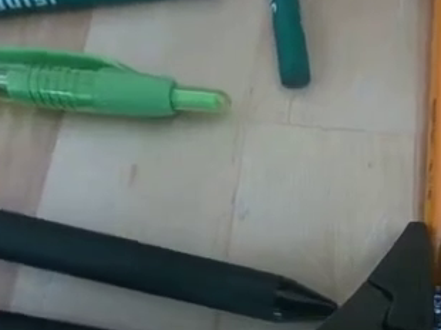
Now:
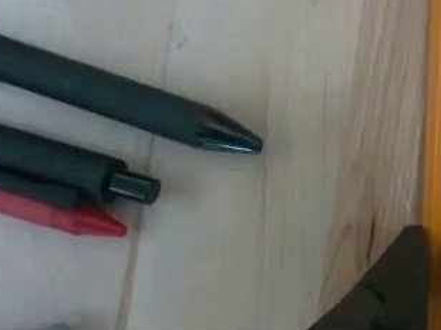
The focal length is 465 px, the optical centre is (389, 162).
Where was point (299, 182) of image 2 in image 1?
out of view
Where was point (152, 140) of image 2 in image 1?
[217, 319]
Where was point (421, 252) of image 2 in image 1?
on the gripper
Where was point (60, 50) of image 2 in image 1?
[120, 234]
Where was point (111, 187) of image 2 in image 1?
out of view
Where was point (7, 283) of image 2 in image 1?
out of view
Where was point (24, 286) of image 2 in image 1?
out of view
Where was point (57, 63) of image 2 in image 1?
[123, 247]
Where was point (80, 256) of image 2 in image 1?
out of view
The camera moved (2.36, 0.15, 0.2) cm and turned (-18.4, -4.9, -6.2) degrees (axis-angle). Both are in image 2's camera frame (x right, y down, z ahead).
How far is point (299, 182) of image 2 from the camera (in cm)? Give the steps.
In image 1: out of view, so can't triangulate
Depth by eye ≈ 10.6 cm
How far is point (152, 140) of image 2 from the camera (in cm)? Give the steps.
In image 1: (217, 319)
Lens distortion: small
Without the rotation = (217, 319) rotated by (18.4, 4.9, 6.2) degrees = (261, 147)
Parallax in x = 261 − 152 = 109 px
Pixels from centre = 261 − 389 = -128 px
Depth = (focal length × move right − pixels from centre × move ahead) / parallax = (465 × 2.36 − (-128) × 0.2) / 109 = (1097.4 − (-25.6)) / 109 = 1123 / 109 = 10.3 cm
